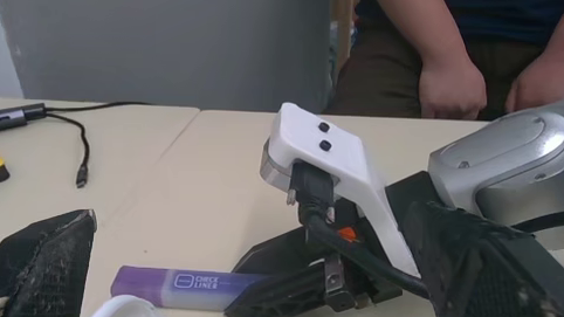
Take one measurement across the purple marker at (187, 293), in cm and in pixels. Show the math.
True size ≈ 2.4 cm
Opposite edges: (187, 307), (189, 270)
Size in the image = √((189 - 187)² + (307 - 270)²) = 37 px
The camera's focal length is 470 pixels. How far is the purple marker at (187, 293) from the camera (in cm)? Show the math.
Depth = focal length × true size / size in the image = 470 × 2.4 / 37 = 30.5 cm
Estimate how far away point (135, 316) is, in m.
0.17
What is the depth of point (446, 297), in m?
0.09
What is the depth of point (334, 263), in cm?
22.4
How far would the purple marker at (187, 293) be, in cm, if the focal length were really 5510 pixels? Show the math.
Depth = focal length × true size / size in the image = 5510 × 2.4 / 37 = 357.4 cm
